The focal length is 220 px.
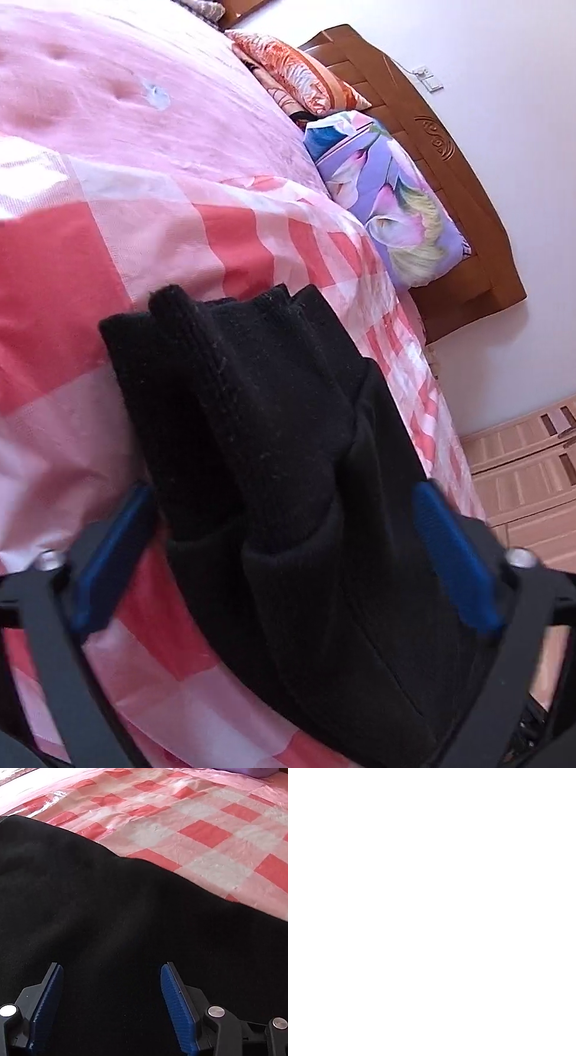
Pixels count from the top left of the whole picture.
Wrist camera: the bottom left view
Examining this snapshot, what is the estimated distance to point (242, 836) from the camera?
10.67 inches

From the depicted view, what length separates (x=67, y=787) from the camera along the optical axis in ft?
1.483

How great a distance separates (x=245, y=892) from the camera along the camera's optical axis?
203mm

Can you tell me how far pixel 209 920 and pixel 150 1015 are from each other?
8.5 cm

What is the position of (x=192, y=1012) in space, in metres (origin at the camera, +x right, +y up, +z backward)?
(0.019, -0.037, -0.076)

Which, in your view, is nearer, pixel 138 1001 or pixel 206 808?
pixel 138 1001

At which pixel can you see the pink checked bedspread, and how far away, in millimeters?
[220,817], 308 millimeters

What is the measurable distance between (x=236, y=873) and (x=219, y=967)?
4.56 inches

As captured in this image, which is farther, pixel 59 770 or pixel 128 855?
pixel 59 770

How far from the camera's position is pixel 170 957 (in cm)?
15.6

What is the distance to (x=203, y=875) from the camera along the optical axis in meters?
0.221

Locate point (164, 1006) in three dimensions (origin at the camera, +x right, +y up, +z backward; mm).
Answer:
(15, -61, -138)

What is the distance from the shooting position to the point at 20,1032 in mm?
59

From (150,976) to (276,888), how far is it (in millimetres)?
161

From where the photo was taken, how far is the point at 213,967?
0.152 meters

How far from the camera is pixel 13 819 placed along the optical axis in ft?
0.960

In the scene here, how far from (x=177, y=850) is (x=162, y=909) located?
0.105 meters

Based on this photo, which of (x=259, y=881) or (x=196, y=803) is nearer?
(x=259, y=881)
